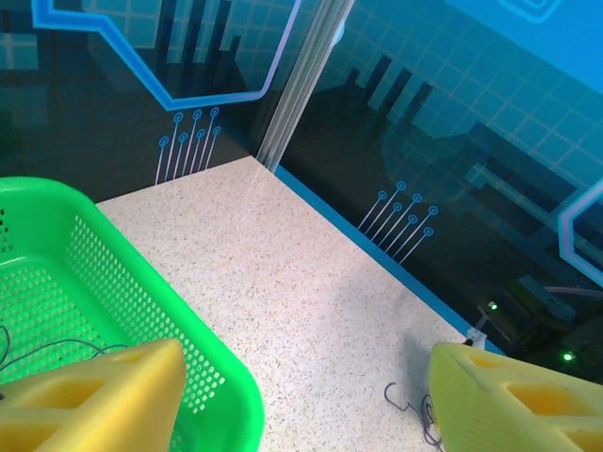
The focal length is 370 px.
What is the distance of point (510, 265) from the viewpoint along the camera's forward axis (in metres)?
0.621

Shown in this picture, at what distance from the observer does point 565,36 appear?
18.89 inches

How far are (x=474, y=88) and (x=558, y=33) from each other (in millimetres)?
116

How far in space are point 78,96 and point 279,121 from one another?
0.406 metres

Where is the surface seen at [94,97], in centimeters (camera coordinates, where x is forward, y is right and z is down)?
(42.2, -24.0, -14.9)

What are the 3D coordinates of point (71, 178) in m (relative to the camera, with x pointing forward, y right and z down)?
(0.470, -0.298, -0.061)

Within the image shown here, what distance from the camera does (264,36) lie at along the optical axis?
569 millimetres

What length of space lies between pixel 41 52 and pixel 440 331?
0.669 meters

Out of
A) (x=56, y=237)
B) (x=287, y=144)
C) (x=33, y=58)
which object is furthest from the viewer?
(x=287, y=144)

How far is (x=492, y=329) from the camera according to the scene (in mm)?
664

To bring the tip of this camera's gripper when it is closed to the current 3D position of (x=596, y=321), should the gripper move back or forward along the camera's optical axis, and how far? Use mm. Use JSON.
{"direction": "forward", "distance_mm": 255}

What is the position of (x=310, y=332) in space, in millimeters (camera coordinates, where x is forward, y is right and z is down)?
(523, 13, 153)

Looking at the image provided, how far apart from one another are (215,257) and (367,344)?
263 mm

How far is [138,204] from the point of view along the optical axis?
561 millimetres

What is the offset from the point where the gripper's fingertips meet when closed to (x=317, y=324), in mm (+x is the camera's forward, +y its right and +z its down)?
(446, 22, 111)

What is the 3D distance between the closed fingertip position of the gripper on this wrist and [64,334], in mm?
393

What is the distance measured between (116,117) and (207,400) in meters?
0.356

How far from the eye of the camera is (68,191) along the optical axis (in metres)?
0.400

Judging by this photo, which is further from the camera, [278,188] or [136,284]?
[278,188]

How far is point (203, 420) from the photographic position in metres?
0.359

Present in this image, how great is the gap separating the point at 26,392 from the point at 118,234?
0.352m

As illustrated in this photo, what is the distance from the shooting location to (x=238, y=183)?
0.701m

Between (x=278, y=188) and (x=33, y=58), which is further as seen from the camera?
(x=278, y=188)

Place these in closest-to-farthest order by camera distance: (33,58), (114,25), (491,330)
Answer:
(33,58), (114,25), (491,330)

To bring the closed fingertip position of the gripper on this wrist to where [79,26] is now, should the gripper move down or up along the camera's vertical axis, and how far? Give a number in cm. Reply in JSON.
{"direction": "up", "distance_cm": 23.1}

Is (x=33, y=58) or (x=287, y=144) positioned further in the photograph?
(x=287, y=144)

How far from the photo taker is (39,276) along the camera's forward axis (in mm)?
416
